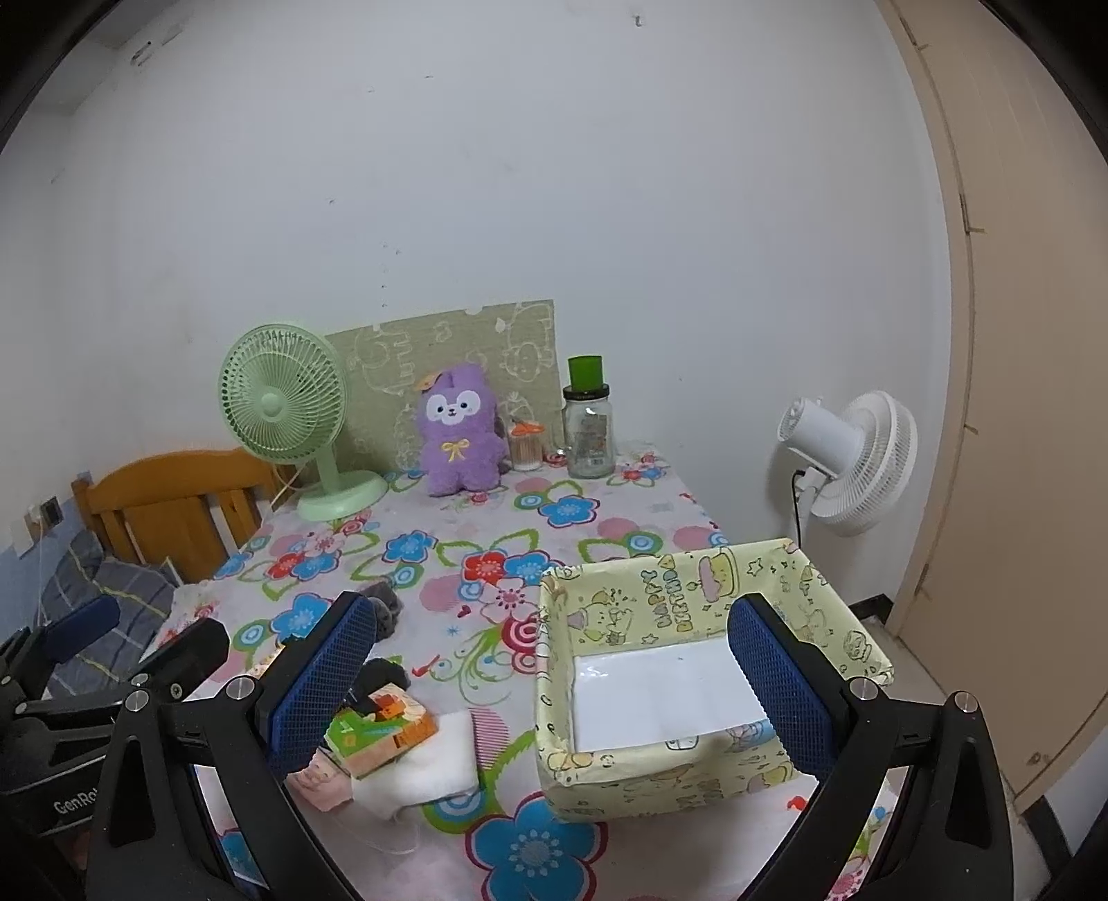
Prompt: Which thirds line could the white floor fan reach without crossing the centre of the frame: left or right?
Response: right

Prompt: With the photo rotated by two full turns, is the white floor fan to the right or left of the purple plush toy?
Response: right

